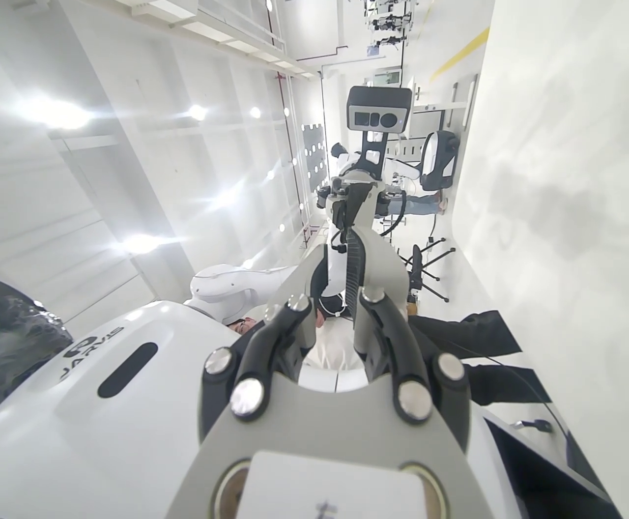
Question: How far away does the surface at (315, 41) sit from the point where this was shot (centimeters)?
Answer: 549.5cm

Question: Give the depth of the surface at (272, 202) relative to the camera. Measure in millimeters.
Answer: 6204mm

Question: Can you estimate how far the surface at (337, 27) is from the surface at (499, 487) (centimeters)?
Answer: 733.4cm

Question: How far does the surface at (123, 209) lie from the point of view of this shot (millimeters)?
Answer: 3614mm

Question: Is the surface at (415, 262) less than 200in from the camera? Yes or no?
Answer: yes

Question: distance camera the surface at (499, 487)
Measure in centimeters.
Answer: 23.3cm

